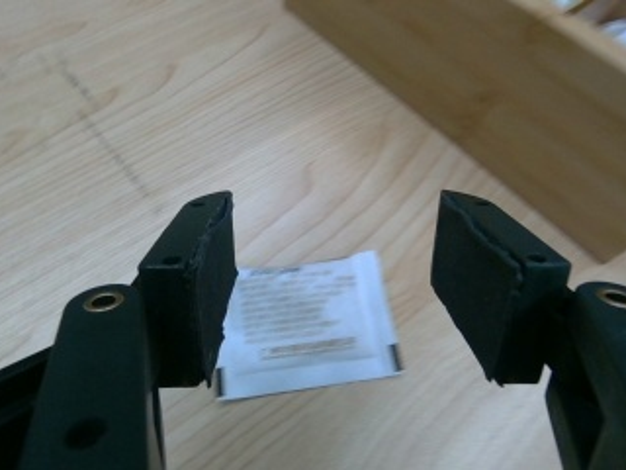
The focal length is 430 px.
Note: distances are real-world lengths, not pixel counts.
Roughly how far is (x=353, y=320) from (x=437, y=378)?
3.8 cm

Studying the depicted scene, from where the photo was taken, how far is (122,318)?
7.0 centimetres

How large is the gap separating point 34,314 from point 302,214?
11.2cm

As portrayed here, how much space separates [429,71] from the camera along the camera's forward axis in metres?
0.208

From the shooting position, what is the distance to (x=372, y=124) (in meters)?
0.222

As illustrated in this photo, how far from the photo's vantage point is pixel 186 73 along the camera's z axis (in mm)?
226

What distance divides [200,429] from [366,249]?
95 mm

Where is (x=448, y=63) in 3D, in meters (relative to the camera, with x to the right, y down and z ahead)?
(0.063, -0.080, 0.198)

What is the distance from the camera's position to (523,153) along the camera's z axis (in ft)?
0.635

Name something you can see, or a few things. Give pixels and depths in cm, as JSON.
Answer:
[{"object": "sachet", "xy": [313, 314], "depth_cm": 16.6}]

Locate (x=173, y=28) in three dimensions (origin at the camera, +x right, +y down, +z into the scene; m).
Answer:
(-0.081, -0.119, 0.242)

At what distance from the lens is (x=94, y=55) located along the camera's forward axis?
0.225m

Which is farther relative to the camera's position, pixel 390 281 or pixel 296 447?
pixel 390 281

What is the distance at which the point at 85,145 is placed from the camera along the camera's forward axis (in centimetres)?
19.5

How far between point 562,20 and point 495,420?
14.9 centimetres

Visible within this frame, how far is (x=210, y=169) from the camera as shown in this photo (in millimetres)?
196

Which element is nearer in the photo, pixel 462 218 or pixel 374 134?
pixel 462 218

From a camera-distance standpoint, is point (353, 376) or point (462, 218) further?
point (353, 376)
